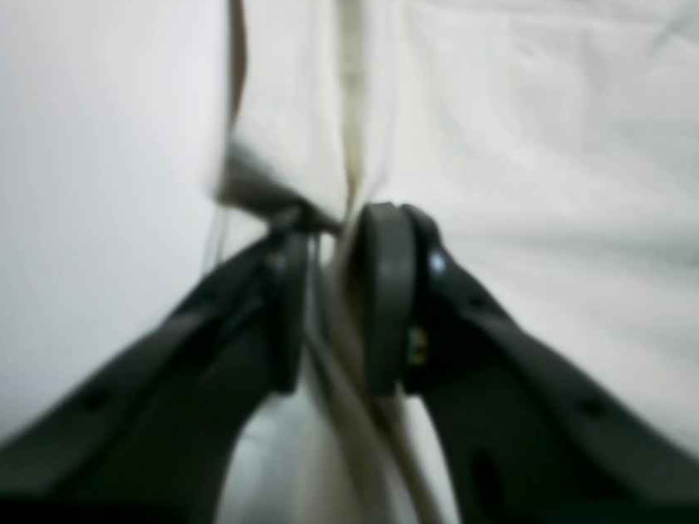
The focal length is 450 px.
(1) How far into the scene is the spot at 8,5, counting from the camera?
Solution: Approximately 10 centimetres
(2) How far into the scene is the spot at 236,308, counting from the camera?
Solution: Approximately 8 centimetres
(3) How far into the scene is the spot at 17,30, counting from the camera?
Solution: Approximately 10 centimetres
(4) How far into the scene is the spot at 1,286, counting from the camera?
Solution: Approximately 10 centimetres
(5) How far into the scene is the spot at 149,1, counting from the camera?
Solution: Approximately 11 centimetres
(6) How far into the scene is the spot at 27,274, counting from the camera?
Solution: Approximately 10 centimetres
